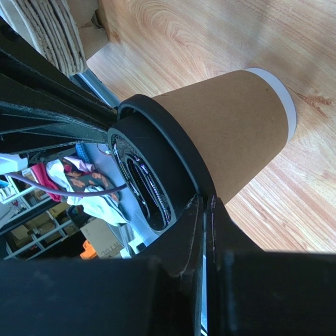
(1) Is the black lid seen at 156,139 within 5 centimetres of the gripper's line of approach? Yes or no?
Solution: Yes.
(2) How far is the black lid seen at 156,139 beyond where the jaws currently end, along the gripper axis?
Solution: 18 millimetres.
